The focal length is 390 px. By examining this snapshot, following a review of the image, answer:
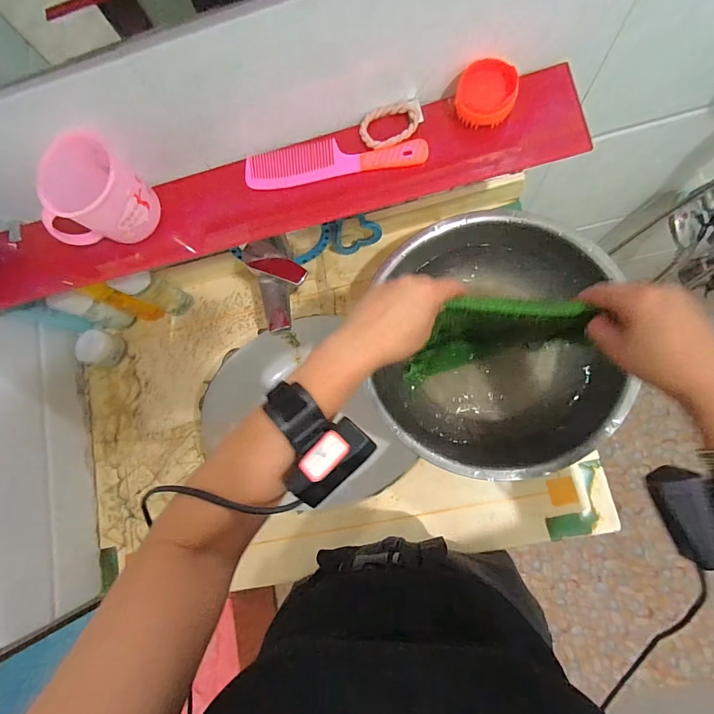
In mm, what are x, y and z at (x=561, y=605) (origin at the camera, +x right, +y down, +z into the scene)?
(623, 759, 1197)

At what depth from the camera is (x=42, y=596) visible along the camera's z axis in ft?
1.75

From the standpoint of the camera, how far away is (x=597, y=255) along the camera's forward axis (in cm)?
51.7

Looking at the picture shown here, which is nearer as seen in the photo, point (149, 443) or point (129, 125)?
point (129, 125)

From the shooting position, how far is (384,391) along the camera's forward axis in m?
0.58

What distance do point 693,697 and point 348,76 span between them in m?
1.62

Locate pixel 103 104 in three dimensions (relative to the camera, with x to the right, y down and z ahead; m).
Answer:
(-0.235, -0.233, 0.362)

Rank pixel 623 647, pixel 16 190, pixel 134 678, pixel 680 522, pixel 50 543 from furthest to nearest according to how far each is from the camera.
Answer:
pixel 623 647, pixel 50 543, pixel 16 190, pixel 680 522, pixel 134 678

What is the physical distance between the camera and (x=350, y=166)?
428 millimetres

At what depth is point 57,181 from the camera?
391 mm

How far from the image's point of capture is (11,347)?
580 millimetres

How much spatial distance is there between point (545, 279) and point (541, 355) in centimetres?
11.5

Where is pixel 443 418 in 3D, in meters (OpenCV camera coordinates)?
(0.125, 0.089, 0.569)

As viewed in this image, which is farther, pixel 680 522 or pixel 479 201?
pixel 479 201

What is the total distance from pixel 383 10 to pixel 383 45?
1.08 inches

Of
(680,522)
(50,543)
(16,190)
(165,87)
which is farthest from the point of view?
(50,543)

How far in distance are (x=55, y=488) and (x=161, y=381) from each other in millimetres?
223

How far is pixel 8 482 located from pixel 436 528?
24.45 inches

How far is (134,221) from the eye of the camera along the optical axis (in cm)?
41.9

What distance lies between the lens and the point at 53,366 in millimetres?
645

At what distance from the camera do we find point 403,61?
0.39 metres

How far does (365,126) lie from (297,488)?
0.38 metres

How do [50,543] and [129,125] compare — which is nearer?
[129,125]
